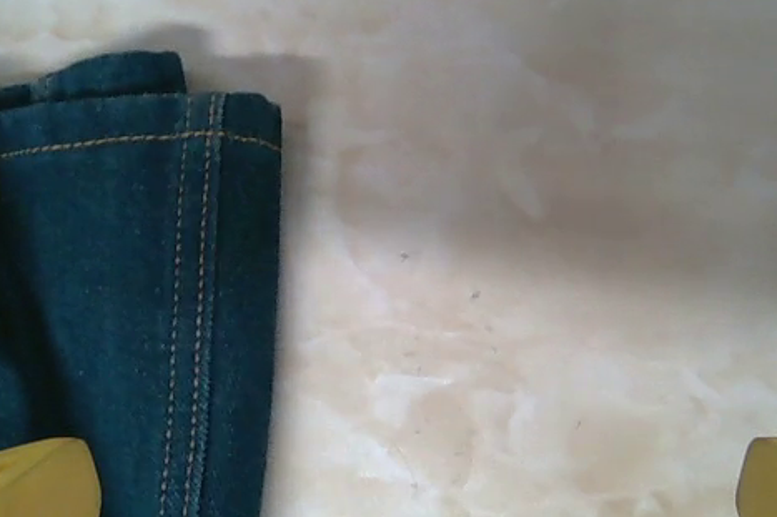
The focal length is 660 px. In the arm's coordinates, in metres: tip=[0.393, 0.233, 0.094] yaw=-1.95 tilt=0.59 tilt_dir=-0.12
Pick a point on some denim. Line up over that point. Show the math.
Denim: at (84, 216)
Spot straight below the gripper: (467, 395)
Offset right in the image: about -0.097 m
Offset up in the image: about 0.046 m
Image right, in the arm's axes = (cos(yaw), sin(yaw)) = (cos(-1.95), sin(-1.95)) = (-0.370, -0.929)
Image up, in the arm's axes = (-sin(yaw), cos(yaw)) = (0.929, -0.370)
Move = offset right * image right + offset up * image up = -0.097 * (-0.370, -0.929) + 0.046 * (0.929, -0.370) = (0.079, 0.073) m
Target = tip + move = (0.393, 0.233) + (0.079, 0.073) = (0.472, 0.306) m
Length of the move = sqrt(0.079^2 + 0.073^2) = 0.108 m
Already lined up (within 0.02 m)? 0.108 >= 0.02, so no
